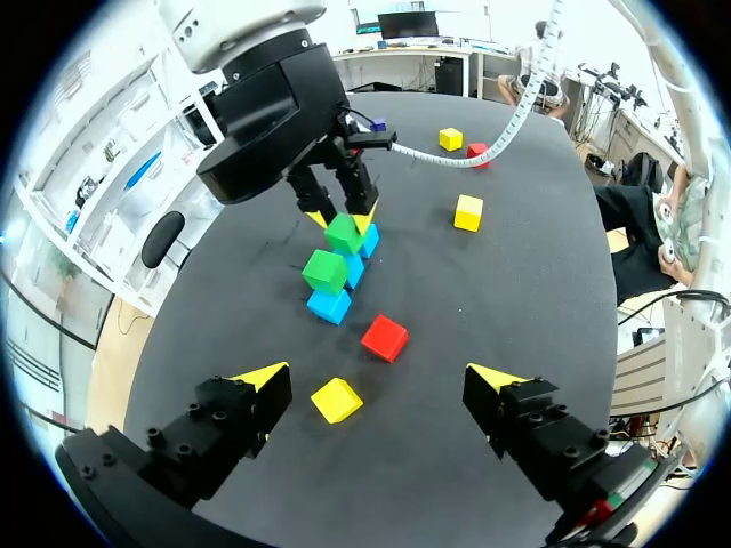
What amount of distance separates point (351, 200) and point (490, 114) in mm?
513

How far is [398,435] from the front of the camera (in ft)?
0.61

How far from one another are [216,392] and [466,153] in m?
0.45

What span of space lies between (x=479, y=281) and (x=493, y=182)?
181 millimetres

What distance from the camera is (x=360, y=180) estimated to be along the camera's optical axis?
0.18 meters

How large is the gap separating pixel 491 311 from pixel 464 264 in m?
0.06

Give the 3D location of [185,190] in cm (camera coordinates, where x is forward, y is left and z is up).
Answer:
(119.1, 132.3, 61.9)

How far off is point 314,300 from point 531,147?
487 mm

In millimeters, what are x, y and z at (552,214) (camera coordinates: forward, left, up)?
(273, -256, 95)

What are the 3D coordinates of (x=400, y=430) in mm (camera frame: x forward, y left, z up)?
(187, -22, -138)

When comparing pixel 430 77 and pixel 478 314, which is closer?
pixel 478 314

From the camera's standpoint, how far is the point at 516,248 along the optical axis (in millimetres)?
257

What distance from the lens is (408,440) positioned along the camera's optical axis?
181 mm

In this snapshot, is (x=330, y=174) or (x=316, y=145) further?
(x=330, y=174)

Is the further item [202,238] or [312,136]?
[202,238]

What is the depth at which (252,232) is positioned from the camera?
0.34 meters

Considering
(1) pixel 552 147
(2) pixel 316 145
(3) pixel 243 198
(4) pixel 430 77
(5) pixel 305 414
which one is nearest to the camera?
(3) pixel 243 198

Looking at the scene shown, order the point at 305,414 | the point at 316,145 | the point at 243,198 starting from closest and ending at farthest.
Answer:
the point at 243,198 < the point at 316,145 < the point at 305,414

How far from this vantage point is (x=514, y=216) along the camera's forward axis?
28.0 cm

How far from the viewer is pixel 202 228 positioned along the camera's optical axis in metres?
1.29

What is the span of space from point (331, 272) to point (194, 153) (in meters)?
1.80

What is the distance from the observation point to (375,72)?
2226mm

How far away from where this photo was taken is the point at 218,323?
0.896 ft
